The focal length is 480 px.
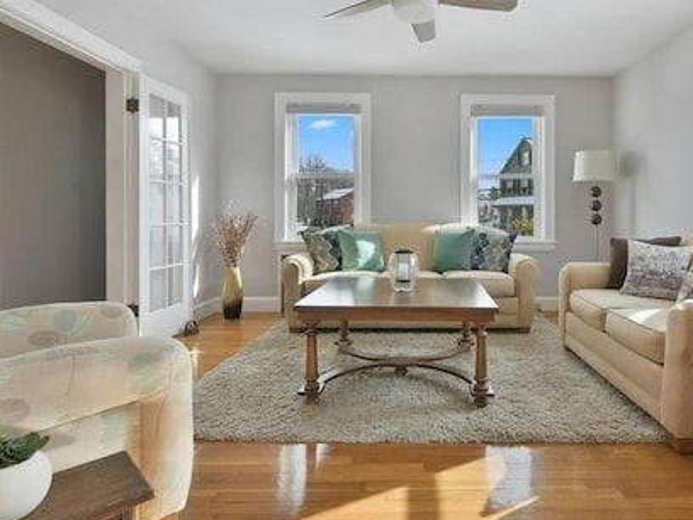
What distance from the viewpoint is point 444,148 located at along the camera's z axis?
15.5ft

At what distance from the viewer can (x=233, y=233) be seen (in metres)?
4.65

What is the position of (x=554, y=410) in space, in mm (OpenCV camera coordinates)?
(1029, 735, 2270)

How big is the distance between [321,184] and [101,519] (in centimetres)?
415

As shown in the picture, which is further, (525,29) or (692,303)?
(525,29)

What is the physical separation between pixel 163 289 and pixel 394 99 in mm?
2750

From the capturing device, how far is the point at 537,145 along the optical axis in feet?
15.3

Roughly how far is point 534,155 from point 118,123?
372cm

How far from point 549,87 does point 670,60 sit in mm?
1267

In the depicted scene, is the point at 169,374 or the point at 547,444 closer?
the point at 169,374

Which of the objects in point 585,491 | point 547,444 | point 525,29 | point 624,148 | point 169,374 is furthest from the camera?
point 624,148

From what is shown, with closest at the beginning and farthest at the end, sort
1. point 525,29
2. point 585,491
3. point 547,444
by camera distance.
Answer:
1. point 585,491
2. point 547,444
3. point 525,29

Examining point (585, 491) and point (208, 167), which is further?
point (208, 167)

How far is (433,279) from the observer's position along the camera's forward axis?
11.2 feet

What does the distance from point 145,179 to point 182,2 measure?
49.4 inches

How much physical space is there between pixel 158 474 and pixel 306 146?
13.1ft

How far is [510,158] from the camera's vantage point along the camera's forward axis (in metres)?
4.72

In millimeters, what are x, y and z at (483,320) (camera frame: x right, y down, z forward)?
(677, 290, 2277)

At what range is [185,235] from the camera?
14.3 feet

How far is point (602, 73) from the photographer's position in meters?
4.37

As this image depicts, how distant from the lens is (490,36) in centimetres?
352

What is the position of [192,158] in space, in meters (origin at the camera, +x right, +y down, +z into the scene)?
(-1.35, -0.93, 4.54)

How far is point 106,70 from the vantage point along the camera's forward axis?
140 inches
